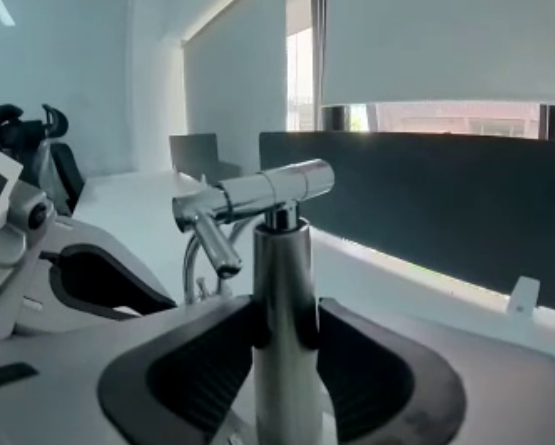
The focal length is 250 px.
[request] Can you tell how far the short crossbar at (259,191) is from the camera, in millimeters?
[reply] 87 mm.
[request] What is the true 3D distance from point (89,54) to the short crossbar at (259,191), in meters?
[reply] 2.211 m.
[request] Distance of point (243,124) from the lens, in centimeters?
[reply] 116.5 cm.
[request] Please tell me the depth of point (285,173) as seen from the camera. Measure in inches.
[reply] 3.7 in.
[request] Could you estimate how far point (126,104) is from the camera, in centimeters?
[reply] 162.3 cm.
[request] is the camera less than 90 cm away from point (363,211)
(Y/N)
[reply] Y.
